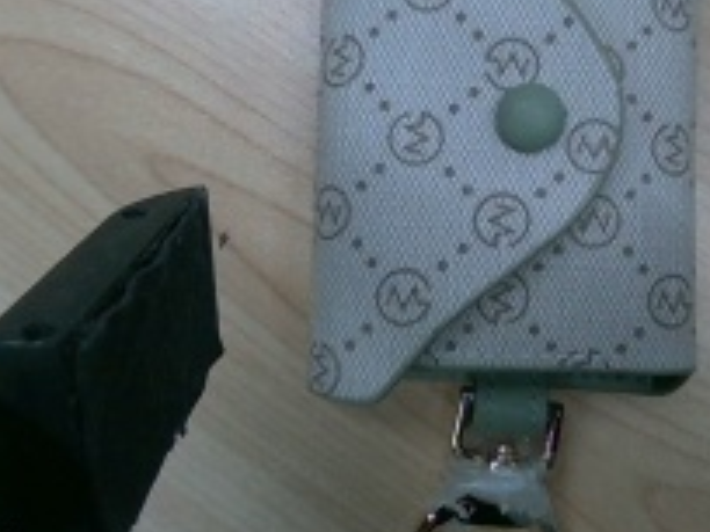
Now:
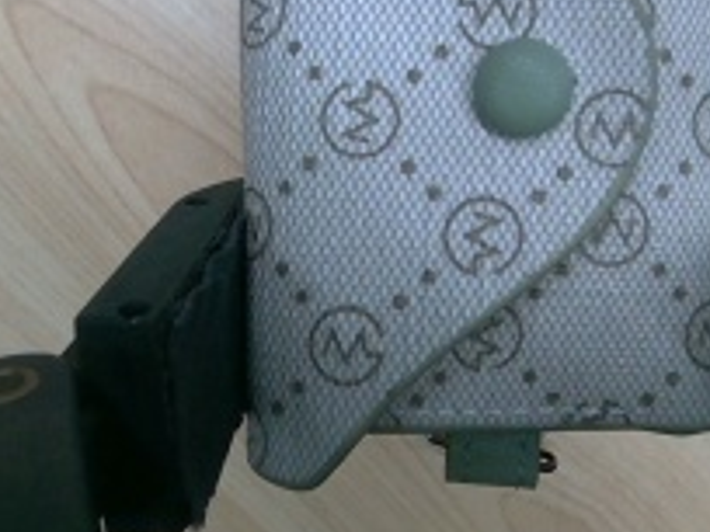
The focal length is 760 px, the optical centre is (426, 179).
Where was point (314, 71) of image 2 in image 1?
moved
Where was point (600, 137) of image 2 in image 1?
moved
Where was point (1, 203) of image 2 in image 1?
out of view
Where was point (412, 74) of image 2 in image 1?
moved
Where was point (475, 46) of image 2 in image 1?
moved
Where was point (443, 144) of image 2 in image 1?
moved
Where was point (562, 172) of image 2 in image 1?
moved
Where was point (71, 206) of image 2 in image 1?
out of view
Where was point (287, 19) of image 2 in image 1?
moved
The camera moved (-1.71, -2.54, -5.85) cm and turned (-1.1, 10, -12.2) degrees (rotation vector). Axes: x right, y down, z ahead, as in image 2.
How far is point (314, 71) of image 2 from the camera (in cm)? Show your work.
Same point in image 1: it moved, so can't triangulate
Depth by eye ≈ 8.0 cm
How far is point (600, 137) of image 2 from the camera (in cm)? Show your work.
Same point in image 1: it moved, so can't triangulate
Depth by eye ≈ 8.1 cm
